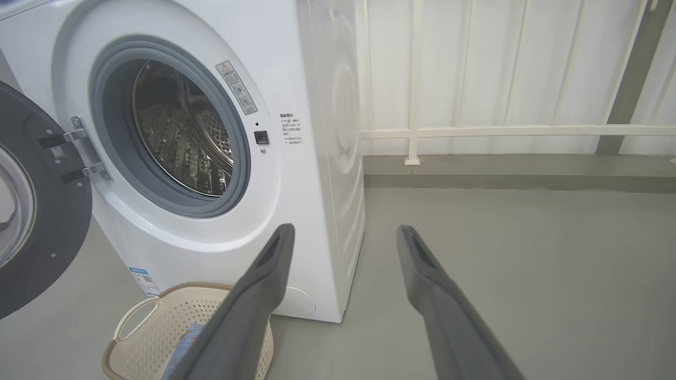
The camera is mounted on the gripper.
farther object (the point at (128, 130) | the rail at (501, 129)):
the rail at (501, 129)
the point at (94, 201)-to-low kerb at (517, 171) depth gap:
522 mm
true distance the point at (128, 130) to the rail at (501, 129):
1317 mm
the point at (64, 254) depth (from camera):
508 mm
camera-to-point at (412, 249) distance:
93 mm
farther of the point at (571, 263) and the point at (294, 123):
the point at (571, 263)
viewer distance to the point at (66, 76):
456 mm
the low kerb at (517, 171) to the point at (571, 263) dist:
517 mm
